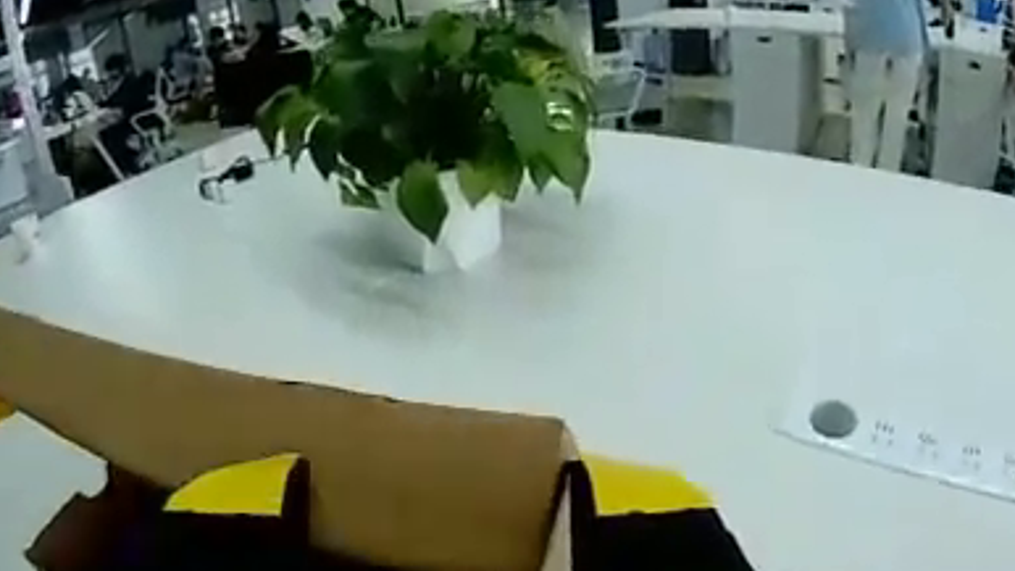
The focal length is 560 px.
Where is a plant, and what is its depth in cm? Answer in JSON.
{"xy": [477, 98], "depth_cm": 53.0}
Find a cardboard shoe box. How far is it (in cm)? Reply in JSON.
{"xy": [419, 551], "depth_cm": 9.8}
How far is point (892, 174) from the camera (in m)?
0.643
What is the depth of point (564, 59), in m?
0.555
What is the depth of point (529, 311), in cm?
54.4
